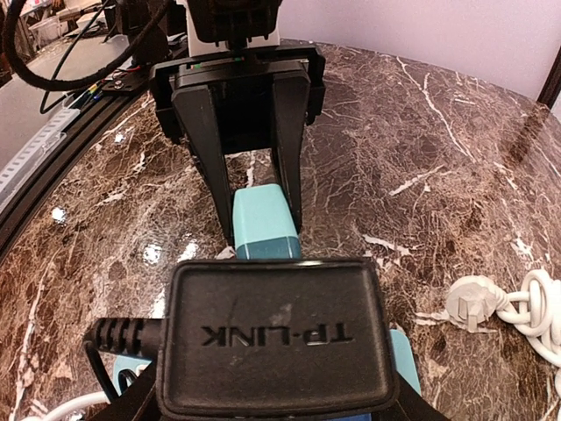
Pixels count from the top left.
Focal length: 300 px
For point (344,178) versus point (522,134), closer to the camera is point (344,178).
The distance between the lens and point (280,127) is 5.5 inches.
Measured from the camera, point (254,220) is 5.0 inches away.
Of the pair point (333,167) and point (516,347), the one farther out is point (333,167).
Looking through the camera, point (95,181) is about 10.3 inches away.
